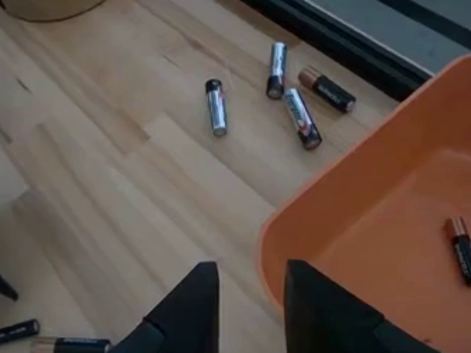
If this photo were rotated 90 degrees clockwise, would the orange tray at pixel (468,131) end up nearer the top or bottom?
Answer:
bottom
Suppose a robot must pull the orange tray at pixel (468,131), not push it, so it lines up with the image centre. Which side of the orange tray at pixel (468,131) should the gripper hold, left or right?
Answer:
left
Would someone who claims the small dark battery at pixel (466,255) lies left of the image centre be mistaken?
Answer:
yes
